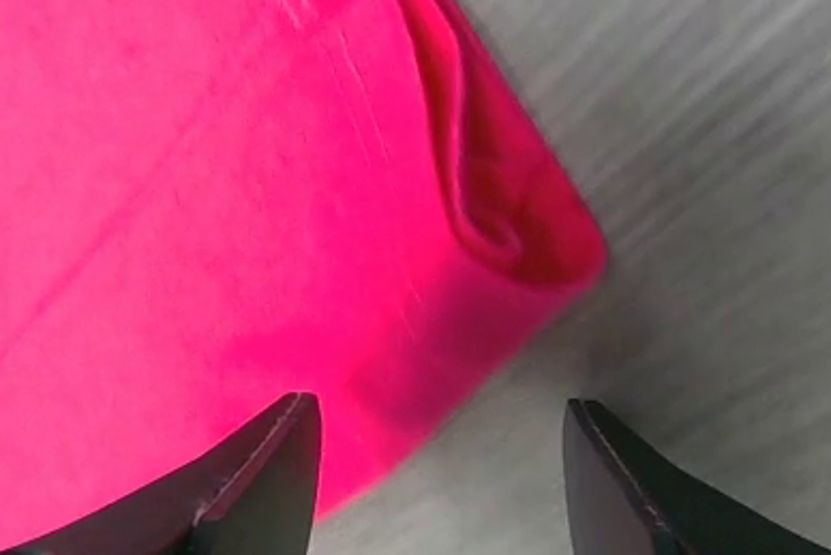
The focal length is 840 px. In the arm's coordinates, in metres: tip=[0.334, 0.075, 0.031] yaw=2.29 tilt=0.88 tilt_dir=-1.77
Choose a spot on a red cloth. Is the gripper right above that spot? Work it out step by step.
Red cloth: pixel (146, 151)
Where the gripper would land: (487, 402)
Error right in the image ≈ -0.097 m
Error up in the image ≈ 0.046 m
Image right, in the arm's axes = (cos(yaw), sin(yaw)) = (cos(2.29), sin(2.29)) = (-0.659, 0.752)
Image up, in the arm's axes = (-sin(yaw), cos(yaw)) = (-0.752, -0.659)
Move = error right × image right + error up × image up = -0.097 × (-0.659, 0.752) + 0.046 × (-0.752, -0.659) = (0.029, -0.103) m
Goal = tip + move = (0.334, 0.075) + (0.029, -0.103) = (0.363, -0.028) m
Distance to move = √(0.029² + (-0.103)²) = 0.107 m
Lined up (within 0.02 m)? 0.107 ≥ 0.02, so no
